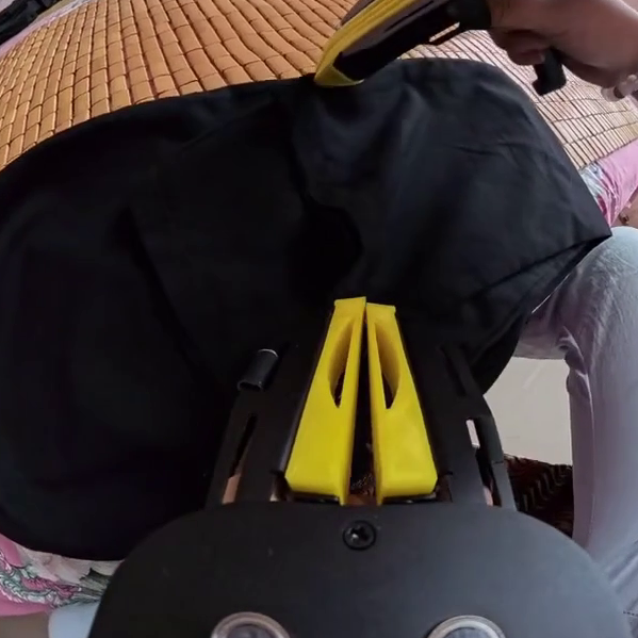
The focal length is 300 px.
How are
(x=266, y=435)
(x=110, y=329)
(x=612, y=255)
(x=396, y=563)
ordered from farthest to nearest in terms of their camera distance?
(x=612, y=255), (x=110, y=329), (x=266, y=435), (x=396, y=563)

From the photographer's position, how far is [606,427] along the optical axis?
0.197m

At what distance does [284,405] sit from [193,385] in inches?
4.52

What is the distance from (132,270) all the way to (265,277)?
0.093m

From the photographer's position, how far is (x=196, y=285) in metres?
0.181

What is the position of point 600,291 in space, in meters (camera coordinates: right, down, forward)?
(0.344, -0.029, 0.261)

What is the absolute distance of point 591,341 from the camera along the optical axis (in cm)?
25.7

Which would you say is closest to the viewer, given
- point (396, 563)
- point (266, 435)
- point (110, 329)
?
point (396, 563)

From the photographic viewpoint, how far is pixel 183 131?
7.95 inches

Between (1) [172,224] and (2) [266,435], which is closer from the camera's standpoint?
(2) [266,435]

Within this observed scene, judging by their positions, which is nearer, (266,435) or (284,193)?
(266,435)

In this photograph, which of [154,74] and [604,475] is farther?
[154,74]

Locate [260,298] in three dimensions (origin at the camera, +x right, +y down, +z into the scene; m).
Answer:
(-0.037, -0.012, 0.186)

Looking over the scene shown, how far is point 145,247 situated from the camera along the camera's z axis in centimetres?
18.1

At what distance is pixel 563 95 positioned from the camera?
35.1 centimetres

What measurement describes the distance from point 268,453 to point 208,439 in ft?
0.389

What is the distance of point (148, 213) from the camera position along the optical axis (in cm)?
18.5

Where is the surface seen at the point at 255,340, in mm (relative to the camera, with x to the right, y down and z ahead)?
(-39, 13, 182)

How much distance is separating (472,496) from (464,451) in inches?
0.48

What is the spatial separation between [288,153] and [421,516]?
0.229 meters

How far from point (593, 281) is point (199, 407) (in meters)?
0.444

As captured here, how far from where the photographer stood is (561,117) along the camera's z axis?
0.325 metres

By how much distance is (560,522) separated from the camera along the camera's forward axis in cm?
22.2
